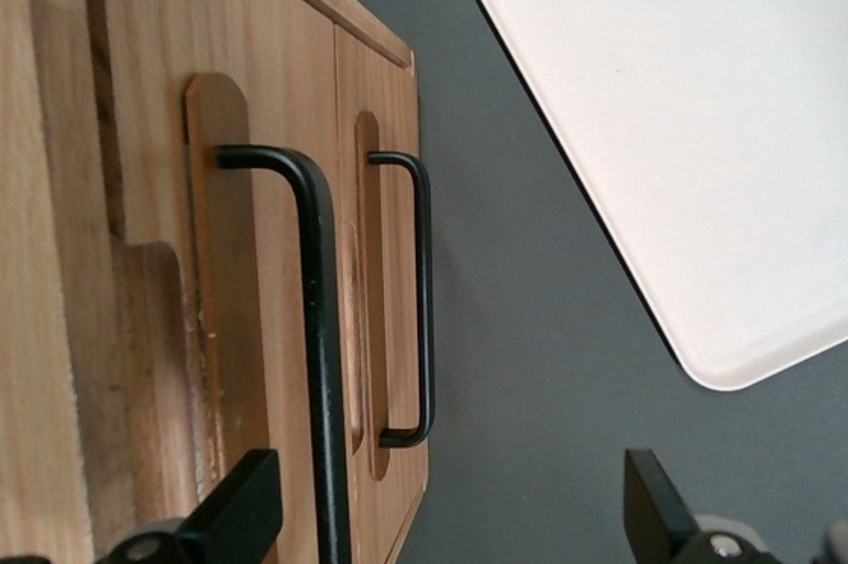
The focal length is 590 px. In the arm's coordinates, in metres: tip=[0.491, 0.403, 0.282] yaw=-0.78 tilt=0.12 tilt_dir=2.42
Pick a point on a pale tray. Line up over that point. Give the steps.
Pale tray: pixel (718, 94)
Going straight down, the gripper lands at: (520, 276)
Error right in the picture ≈ 0.141 m
Error up in the picture ≈ 0.129 m
Picture right, in the arm's axes = (cos(yaw), sin(yaw)) = (cos(-0.78), sin(-0.78)) = (0.711, -0.703)
Picture up, in the arm's axes = (-sin(yaw), cos(yaw)) = (0.703, 0.711)
Move = error right * picture right + error up * picture up = 0.141 * (0.711, -0.703) + 0.129 * (0.703, 0.711) = (0.191, -0.007) m
Target = tip + move = (0.491, 0.403) + (0.191, -0.007) = (0.682, 0.396) m
Length of the move = sqrt(0.191^2 + (-0.007)^2) = 0.191 m
Lined up to begin with (within 0.02 m)? 0.191 >= 0.02, so no
